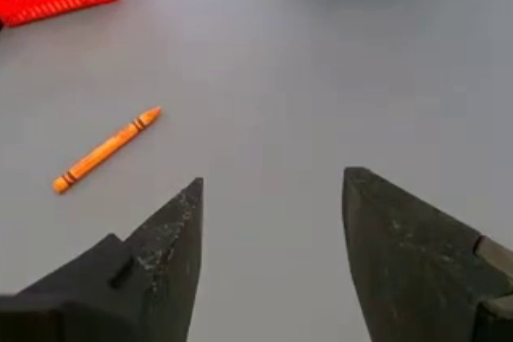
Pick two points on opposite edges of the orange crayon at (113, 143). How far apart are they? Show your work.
Physical size: about 9.1 cm
Endpoints: (55, 188), (161, 108)
Size in pixels = sqrt((161 - 55)^2 + (188 - 108)^2) = 133 px
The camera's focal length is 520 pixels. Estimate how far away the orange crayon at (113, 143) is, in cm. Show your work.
Distance = focal length * physical size / size in pixels = 520 * 9.1 / 133 = 35.6 cm
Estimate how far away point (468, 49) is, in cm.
35.5
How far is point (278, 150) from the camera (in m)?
0.329
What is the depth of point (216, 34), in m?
0.442
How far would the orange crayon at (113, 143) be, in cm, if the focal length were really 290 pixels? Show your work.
Distance = focal length * physical size / size in pixels = 290 * 9.1 / 133 = 19.8 cm
